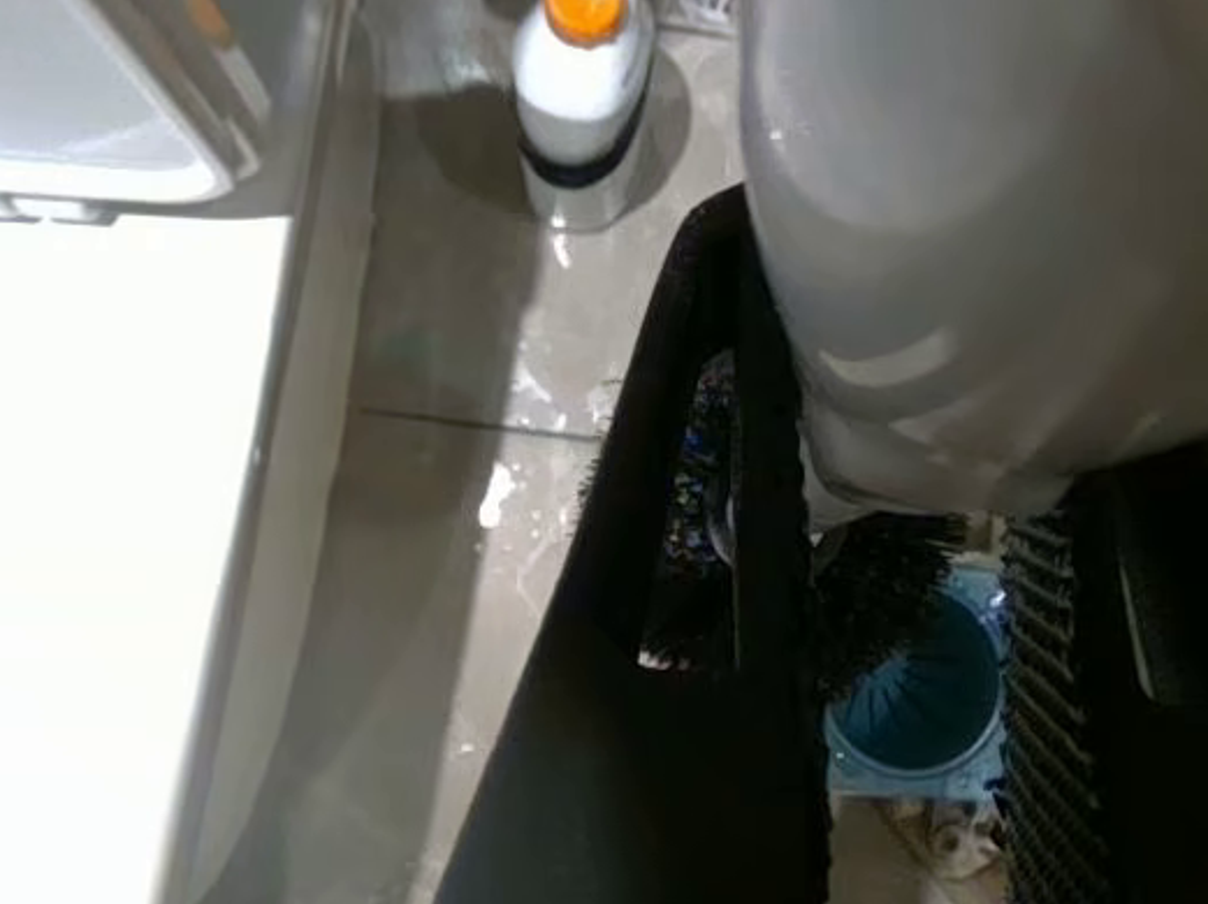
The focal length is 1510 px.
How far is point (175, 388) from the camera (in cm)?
41.3
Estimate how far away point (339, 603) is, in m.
0.811
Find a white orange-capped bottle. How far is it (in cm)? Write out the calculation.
Pixel: (580, 42)
Opposite edges: (513, 90), (648, 90)
Size in pixels = 648 − 513 = 135 px
Actual size ≈ 5.6 cm
Depth = focal length × actual size / size in pixels = 1510 × 5.6 / 135 = 62.6 cm
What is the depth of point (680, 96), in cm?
87.4
